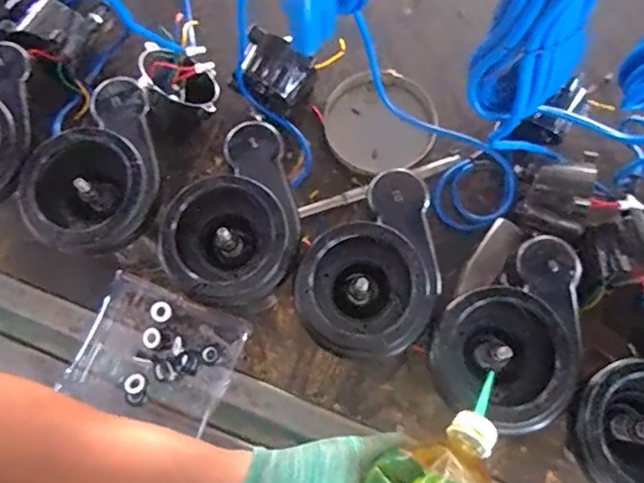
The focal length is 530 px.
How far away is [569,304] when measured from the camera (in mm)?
446

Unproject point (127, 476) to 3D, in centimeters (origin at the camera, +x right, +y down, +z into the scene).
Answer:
(-13.1, 15.8, 35.8)

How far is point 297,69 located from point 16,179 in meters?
0.322

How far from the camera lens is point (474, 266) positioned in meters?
0.607

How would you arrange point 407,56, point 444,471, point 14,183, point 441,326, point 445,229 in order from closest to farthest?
point 444,471 < point 441,326 < point 14,183 < point 445,229 < point 407,56

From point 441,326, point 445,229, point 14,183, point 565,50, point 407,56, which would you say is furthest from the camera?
point 407,56

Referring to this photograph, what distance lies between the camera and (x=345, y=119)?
2.300ft

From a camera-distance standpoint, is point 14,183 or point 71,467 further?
point 14,183

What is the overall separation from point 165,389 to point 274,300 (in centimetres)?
15.6

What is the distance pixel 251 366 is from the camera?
2.009ft

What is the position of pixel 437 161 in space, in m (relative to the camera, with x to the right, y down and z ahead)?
(0.144, -0.099, 0.663)

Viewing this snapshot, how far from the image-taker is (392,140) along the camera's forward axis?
0.714 m

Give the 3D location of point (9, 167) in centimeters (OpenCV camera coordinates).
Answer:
(-28.3, -6.7, 48.2)

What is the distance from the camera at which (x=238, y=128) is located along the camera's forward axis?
0.495 meters

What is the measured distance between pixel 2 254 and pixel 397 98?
0.534m

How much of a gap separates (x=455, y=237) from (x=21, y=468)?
0.496 meters

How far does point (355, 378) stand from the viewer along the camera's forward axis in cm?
60.4

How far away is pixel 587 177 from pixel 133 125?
47.0cm

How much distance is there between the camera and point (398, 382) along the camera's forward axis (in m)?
0.602

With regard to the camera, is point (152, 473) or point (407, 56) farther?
point (407, 56)

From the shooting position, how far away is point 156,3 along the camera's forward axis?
2.782 feet

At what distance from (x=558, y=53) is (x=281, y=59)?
0.382 metres
